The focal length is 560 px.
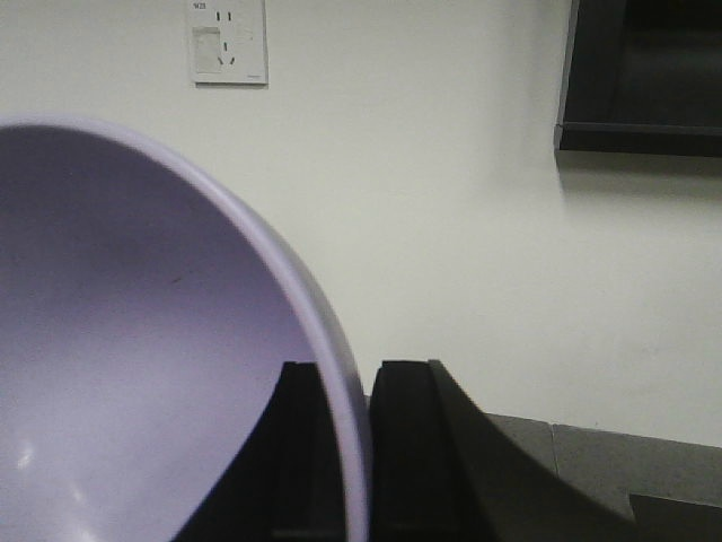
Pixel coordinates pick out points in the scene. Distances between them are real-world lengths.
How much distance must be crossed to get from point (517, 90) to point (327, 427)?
53.6cm

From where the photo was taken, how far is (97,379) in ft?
0.510

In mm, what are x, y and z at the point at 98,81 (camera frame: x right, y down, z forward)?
(-308, -201, 663)

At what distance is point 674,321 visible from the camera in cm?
58.1

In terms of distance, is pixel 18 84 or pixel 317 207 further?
pixel 18 84

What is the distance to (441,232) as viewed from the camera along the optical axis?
615 mm

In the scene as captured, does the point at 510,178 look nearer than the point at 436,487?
No

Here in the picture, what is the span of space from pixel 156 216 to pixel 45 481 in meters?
0.082

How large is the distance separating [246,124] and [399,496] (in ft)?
1.976

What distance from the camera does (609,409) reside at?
621mm

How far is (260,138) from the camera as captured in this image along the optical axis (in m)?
0.635

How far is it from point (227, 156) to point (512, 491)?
62.2cm

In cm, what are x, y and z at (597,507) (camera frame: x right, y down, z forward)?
(2.8, 3.1, 6.8)

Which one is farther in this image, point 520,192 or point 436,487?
point 520,192

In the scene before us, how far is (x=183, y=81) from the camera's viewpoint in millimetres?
639

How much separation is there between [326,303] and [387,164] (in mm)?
528

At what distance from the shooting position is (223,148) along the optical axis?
2.128 ft

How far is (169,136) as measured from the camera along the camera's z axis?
66.1 cm

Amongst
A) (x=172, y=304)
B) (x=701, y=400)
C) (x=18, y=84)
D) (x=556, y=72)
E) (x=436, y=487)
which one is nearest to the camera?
(x=436, y=487)

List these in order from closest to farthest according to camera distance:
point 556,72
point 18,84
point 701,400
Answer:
point 556,72 < point 701,400 < point 18,84

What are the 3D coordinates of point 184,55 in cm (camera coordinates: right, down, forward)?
(-19.7, -22.1, 63.0)

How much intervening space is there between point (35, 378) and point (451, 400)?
0.120 meters

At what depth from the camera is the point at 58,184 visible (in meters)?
0.127
